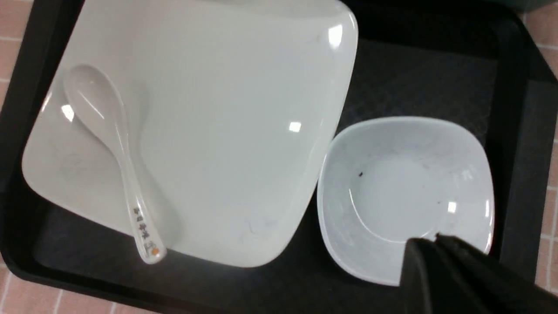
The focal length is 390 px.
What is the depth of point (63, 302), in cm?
33.0
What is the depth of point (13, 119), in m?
0.33
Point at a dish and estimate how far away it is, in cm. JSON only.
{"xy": [401, 192], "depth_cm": 32.3}
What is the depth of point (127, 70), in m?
0.35
